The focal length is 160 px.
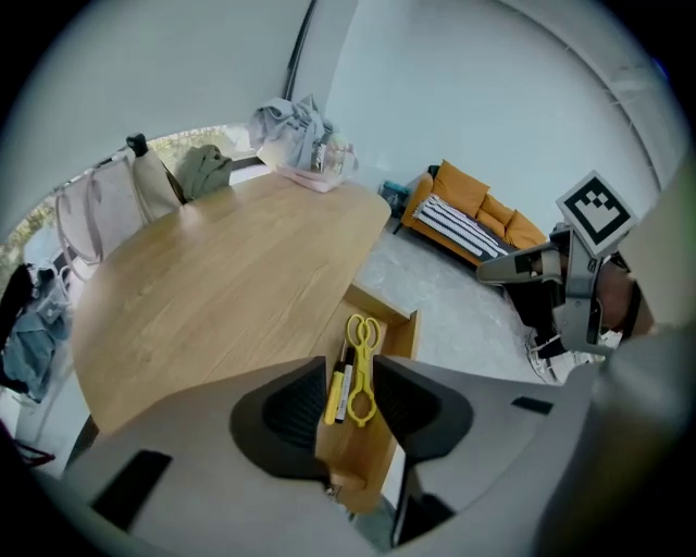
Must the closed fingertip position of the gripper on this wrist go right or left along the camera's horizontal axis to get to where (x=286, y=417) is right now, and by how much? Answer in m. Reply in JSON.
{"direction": "left", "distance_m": 0.038}

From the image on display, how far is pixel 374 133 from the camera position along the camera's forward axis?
4.302 feet

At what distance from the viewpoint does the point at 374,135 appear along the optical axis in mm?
1324

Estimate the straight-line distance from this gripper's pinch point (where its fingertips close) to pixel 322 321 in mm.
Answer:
134

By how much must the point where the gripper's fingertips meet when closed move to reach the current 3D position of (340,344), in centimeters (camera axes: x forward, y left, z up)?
(22.1, 2.2, -8.2)

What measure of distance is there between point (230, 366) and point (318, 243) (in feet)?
0.892

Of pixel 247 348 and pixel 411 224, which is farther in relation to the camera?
pixel 411 224

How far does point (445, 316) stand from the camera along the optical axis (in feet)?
3.054

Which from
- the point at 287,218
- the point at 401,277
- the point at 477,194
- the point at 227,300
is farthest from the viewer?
the point at 477,194

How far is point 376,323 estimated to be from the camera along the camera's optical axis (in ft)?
1.271

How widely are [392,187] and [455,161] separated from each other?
67.9 cm

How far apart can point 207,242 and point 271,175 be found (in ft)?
1.380

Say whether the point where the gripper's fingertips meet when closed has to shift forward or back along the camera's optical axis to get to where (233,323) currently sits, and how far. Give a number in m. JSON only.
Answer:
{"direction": "forward", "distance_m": 0.085}

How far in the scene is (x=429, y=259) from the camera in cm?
129.4

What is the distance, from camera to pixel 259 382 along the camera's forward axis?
0.224ft

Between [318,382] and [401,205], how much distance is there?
1.764 m

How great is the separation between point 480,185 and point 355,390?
6.023 feet

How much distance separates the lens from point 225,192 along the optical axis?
39.7cm

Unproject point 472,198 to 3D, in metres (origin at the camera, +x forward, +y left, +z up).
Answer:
(1.219, -1.155, 0.750)

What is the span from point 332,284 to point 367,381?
0.669ft

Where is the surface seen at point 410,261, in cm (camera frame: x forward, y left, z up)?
(119.8, -47.7, 13.5)

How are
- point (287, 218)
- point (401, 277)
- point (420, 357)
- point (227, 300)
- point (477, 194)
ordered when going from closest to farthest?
point (227, 300)
point (287, 218)
point (420, 357)
point (401, 277)
point (477, 194)

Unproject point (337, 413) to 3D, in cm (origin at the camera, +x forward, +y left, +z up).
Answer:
(24.0, 1.7, -23.4)

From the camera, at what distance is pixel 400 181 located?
1541 millimetres

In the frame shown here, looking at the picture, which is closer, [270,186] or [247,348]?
[247,348]

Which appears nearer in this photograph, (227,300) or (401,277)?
(227,300)

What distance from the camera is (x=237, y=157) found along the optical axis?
673mm
